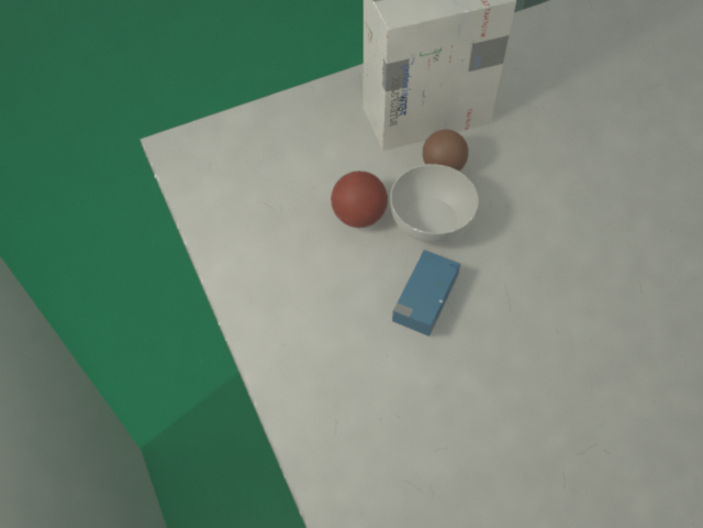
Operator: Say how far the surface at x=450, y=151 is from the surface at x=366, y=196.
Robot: 0.127 metres
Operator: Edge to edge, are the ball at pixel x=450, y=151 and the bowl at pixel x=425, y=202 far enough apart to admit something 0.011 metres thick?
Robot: No
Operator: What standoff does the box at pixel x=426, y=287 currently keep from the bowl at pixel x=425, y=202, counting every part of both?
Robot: 0.011 metres
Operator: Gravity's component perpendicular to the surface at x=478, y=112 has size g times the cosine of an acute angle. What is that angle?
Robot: 90 deg
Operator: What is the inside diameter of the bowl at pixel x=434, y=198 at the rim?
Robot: 0.099 metres
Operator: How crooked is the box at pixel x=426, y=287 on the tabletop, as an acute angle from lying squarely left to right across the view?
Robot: 65 deg
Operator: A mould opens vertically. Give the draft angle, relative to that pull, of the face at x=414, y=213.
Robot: 90 deg
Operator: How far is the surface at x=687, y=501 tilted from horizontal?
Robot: 0 deg
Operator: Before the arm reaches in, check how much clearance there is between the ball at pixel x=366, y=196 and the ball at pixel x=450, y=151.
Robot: 0.069 metres
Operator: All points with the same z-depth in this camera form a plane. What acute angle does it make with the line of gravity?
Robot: 57 deg
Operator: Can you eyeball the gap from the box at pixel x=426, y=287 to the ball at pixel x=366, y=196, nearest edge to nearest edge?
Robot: 0.064 metres
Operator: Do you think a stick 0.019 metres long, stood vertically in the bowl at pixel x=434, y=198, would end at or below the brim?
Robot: Yes
